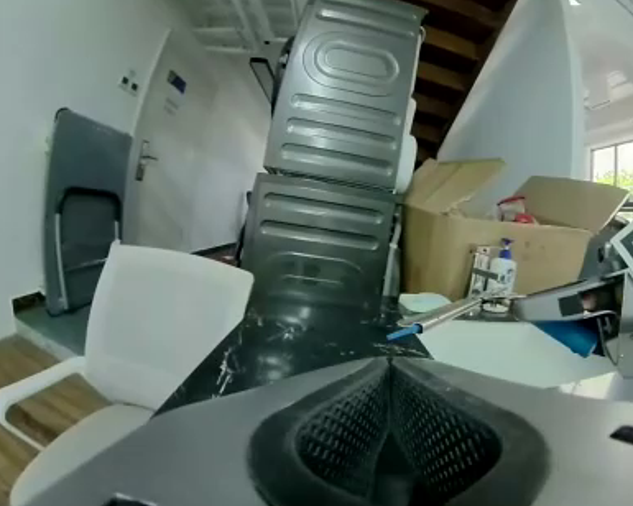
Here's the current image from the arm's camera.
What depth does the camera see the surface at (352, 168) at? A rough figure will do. It's 86 centimeters away.
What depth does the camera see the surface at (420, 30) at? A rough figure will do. It's 78 centimeters away.
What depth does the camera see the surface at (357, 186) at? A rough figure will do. It's 87 centimeters away.
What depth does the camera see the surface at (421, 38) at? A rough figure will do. It's 83 centimeters away.
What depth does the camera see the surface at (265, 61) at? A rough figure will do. It's 240 centimeters away.
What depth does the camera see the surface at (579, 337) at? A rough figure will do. It's 16 centimeters away.
